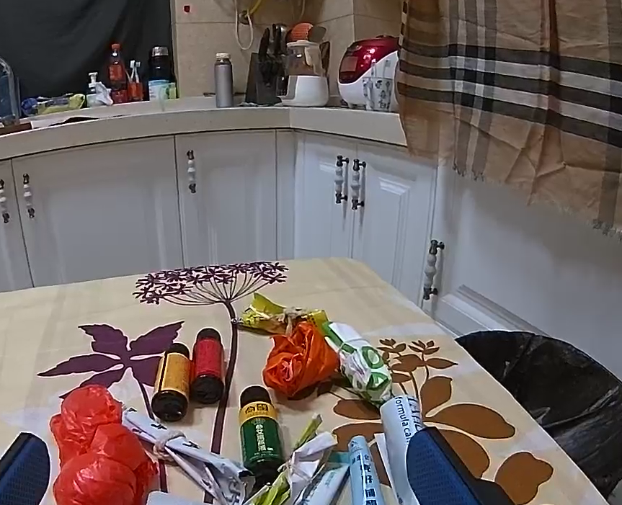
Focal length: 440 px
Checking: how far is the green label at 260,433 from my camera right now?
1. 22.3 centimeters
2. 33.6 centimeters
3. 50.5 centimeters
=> 1
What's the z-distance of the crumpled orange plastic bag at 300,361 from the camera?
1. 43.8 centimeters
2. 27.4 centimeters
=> 2
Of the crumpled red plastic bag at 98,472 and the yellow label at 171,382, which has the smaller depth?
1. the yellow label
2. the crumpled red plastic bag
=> 2
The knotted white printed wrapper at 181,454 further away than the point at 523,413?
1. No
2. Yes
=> 1
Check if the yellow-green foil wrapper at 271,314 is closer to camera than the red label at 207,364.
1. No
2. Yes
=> 1
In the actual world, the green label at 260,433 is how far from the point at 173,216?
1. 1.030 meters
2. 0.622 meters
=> 1
